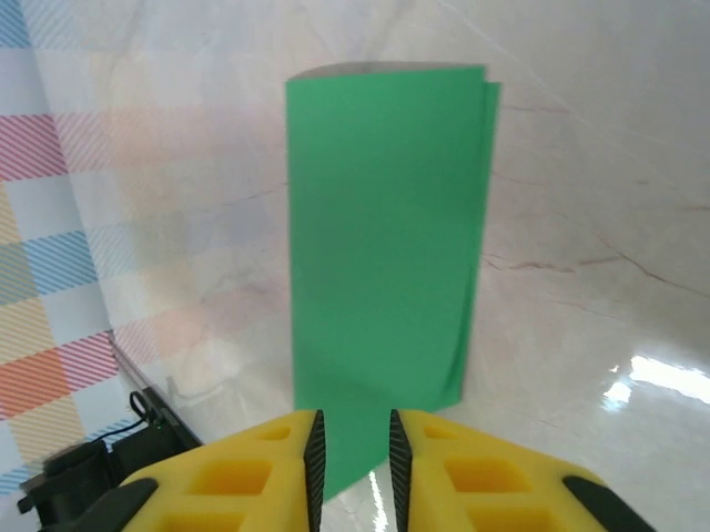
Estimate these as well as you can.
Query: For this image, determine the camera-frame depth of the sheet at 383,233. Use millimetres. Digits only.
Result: 158
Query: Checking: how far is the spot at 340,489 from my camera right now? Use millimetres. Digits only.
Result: 239
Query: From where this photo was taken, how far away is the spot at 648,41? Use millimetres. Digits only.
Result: 86
